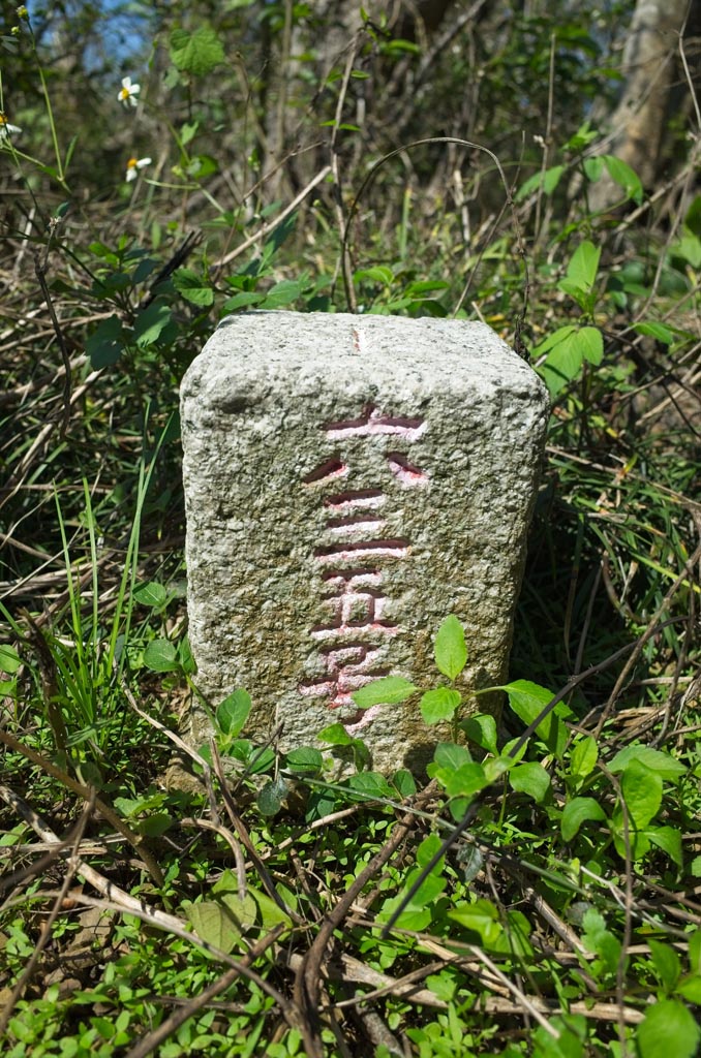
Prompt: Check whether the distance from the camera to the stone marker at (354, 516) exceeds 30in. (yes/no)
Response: no

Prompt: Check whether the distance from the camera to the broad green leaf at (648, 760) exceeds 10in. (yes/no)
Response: yes

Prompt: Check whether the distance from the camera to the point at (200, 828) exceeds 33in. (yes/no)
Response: no

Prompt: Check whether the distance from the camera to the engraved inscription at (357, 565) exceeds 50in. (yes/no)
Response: no

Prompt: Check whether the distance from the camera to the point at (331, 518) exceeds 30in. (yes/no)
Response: no

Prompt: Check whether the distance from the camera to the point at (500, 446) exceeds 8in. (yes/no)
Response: yes

